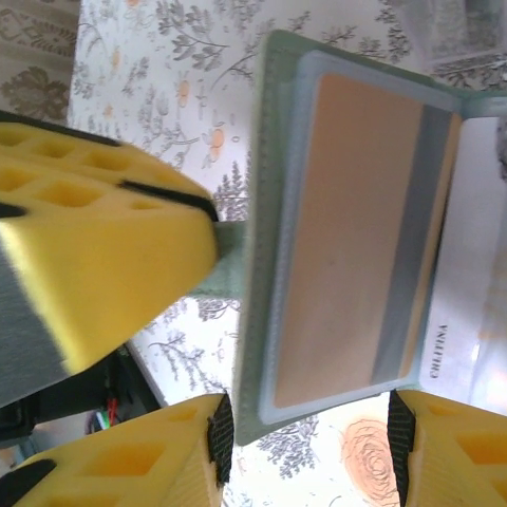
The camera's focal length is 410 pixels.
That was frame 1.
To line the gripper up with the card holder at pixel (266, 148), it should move 1 centimeter left and 5 centimeters up.
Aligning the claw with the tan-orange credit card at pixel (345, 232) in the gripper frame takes 1 centimeter right and 3 centimeters up.
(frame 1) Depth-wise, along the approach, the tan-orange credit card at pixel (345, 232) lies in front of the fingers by 3 centimeters.
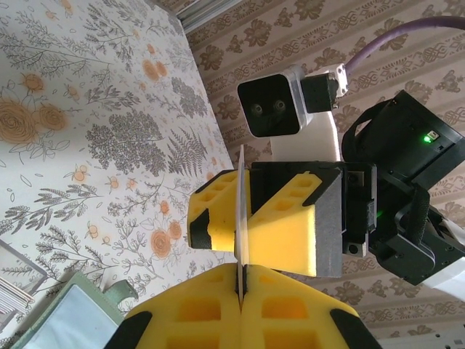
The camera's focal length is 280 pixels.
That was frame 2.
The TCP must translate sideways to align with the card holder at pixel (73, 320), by 15 centimeters left.
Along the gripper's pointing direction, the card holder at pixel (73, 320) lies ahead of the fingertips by 10 centimeters.
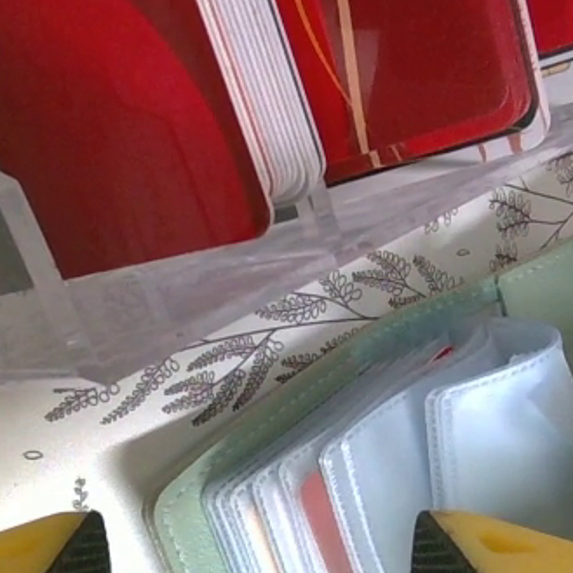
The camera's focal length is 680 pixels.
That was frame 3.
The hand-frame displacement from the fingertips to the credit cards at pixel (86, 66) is 2 centimeters left, 6 centimeters up and 0 centimeters forward.
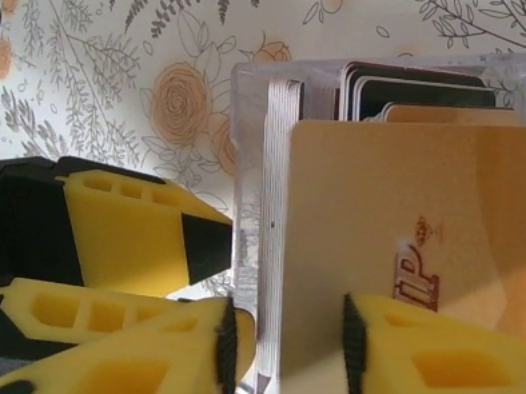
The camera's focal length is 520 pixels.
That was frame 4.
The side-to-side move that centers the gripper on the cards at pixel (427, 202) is 3 centimeters right.
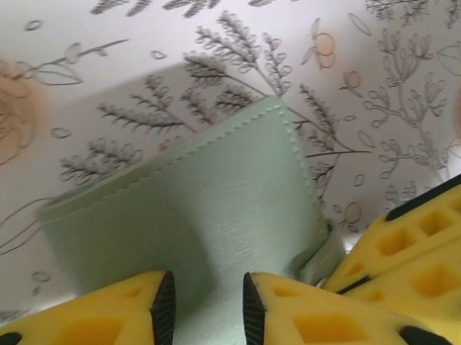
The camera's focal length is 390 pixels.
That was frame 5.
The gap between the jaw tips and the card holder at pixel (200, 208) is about 2 centimeters.
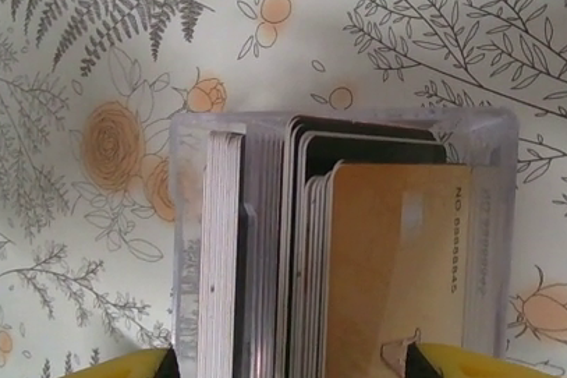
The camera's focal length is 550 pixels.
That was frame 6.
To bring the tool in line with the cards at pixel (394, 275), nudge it right.
